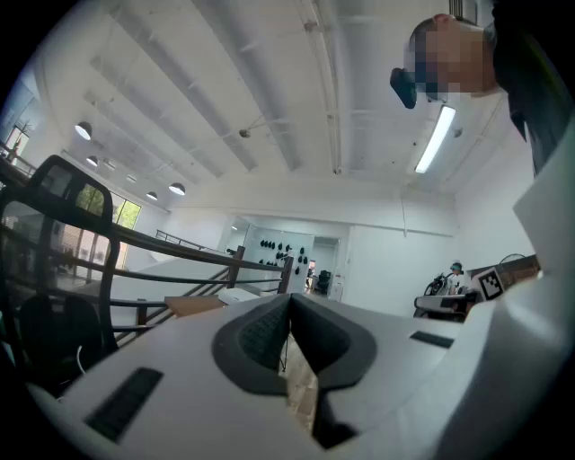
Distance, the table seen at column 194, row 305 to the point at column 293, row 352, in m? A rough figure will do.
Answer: 1.6 m
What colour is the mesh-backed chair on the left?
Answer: Black
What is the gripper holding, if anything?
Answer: The gripper doesn't appear to be holding anything.
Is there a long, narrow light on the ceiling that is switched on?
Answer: Yes, a long, narrow light is glowing on the ceiling.
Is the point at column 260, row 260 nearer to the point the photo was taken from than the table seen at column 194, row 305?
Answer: no
